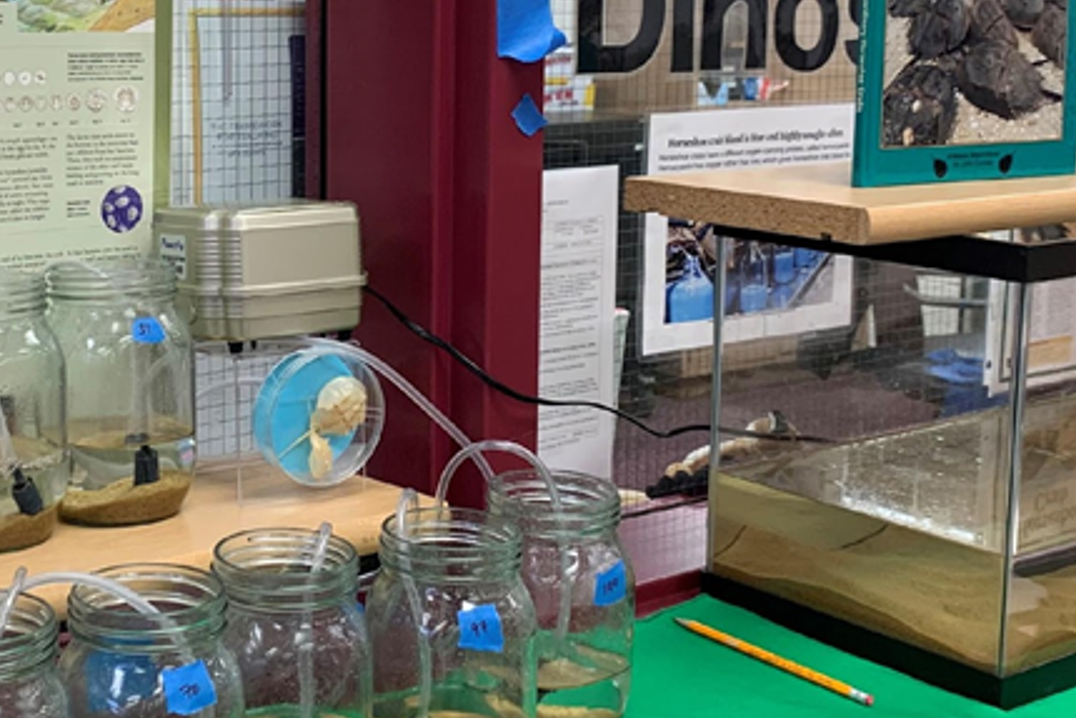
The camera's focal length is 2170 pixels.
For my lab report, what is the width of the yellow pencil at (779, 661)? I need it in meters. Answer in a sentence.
A grasp on the yellow pencil at (779, 661) requires a jaw opening of about 0.007 m.

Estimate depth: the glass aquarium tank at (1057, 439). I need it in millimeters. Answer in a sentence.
The distance between the lens and the glass aquarium tank at (1057, 439) is 1388 mm.

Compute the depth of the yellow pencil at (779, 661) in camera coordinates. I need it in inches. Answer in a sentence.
Looking through the camera, the yellow pencil at (779, 661) is about 54.3 in away.

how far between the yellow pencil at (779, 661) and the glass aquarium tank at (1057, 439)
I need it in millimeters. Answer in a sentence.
A string stretched from the yellow pencil at (779, 661) to the glass aquarium tank at (1057, 439) would measure 228 mm.

